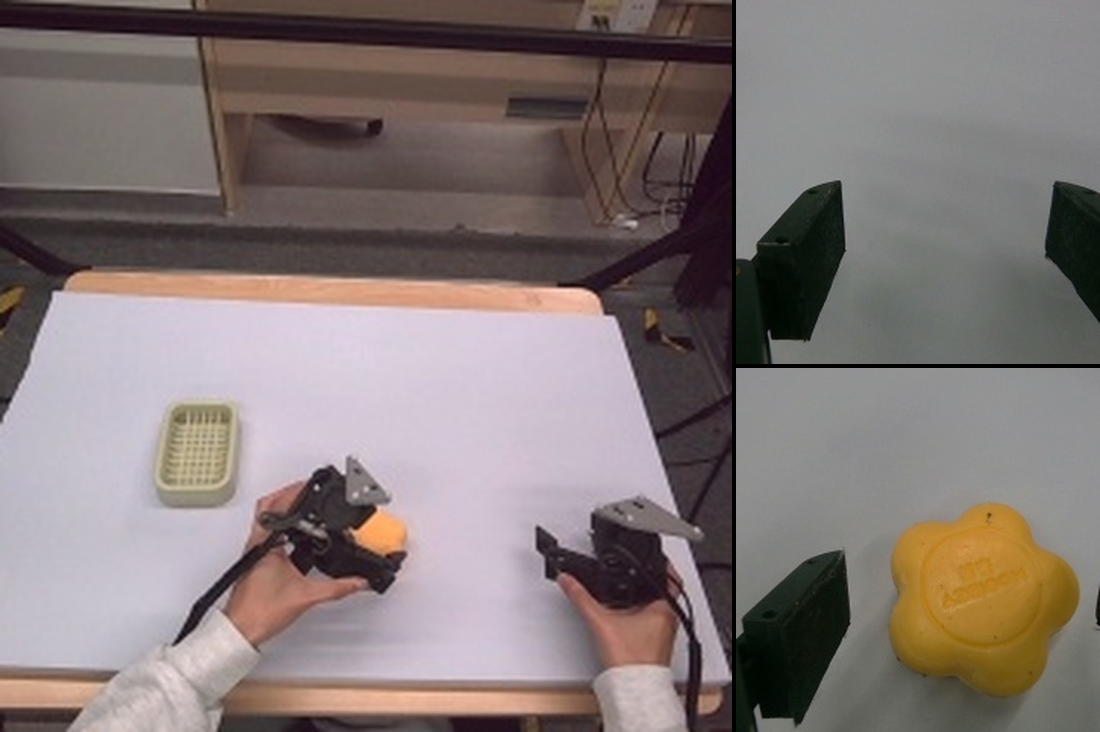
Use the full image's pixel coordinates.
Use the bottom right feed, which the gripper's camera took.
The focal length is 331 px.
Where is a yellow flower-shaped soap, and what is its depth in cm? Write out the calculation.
Pixel: (983, 600)
Edges: (891, 568), (1066, 620)
Apparent size = sqrt((1066 - 891)**2 + (620 - 568)**2) = 183 px
True size ~ 6.0 cm
Depth = focal length * true size / apparent size = 331 * 6.0 / 183 = 10.9 cm
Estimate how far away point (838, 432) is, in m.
0.168
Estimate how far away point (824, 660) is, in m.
0.080
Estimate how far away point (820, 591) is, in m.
0.078
